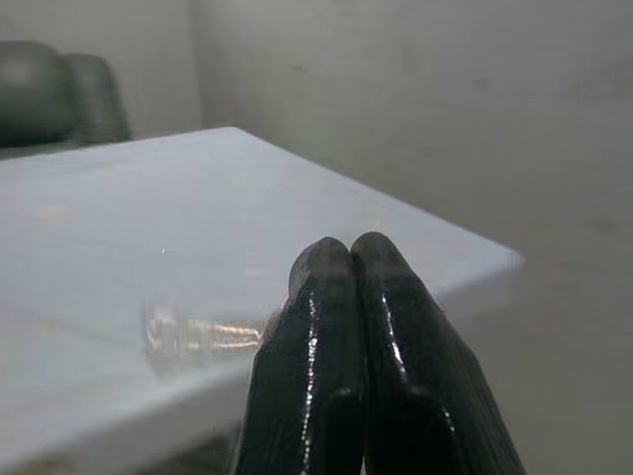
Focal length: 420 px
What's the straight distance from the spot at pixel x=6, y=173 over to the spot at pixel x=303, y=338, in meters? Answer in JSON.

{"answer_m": 1.015}

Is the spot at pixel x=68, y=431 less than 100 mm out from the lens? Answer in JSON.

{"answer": false}

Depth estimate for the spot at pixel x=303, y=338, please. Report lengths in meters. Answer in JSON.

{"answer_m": 0.063}

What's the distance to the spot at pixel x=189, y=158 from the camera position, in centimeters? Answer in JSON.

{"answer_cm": 81.2}

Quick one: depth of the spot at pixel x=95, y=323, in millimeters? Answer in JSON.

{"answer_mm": 283}

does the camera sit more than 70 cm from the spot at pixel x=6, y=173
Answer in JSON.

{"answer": true}

